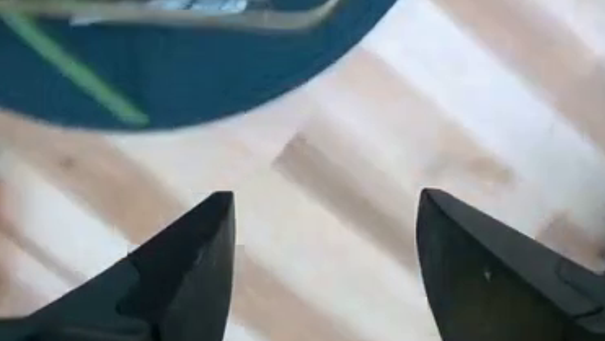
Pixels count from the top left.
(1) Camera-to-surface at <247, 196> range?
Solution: 31.8cm.
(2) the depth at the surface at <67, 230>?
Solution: 31.0cm.
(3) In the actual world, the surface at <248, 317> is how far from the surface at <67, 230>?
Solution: 12.1cm.
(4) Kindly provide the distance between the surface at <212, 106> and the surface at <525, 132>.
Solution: 19.1cm.
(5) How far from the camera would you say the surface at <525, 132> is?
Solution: 33.2cm.
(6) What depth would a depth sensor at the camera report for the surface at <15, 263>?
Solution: 31.0cm.
